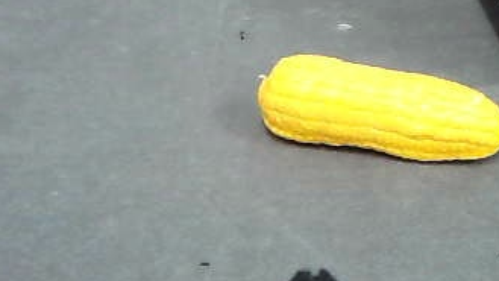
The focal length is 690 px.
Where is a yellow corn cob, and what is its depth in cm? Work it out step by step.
Location: (316, 99)
Endpoints: (379, 151), (392, 70)
Size in the image = sqrt((392 - 379)^2 + (151 - 70)^2) = 82 px
Actual size: about 4.3 cm
Depth = focal length * actual size / size in the image = 690 * 4.3 / 82 = 36.2 cm
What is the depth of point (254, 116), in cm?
40.8
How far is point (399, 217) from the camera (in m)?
0.326
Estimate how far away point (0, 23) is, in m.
0.527
